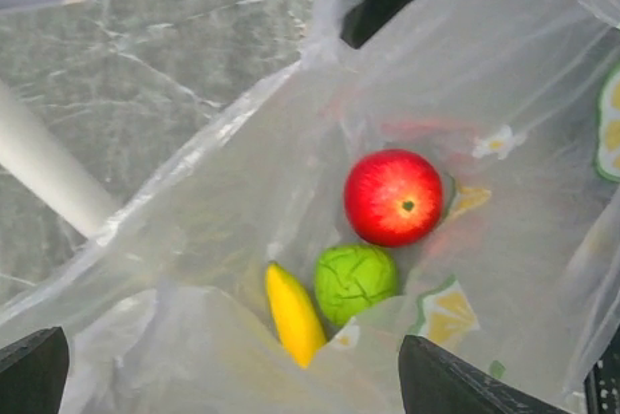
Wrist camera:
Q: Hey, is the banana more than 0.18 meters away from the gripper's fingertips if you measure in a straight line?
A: yes
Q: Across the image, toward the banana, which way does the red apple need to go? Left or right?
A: left
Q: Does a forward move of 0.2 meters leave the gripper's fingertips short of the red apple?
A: yes
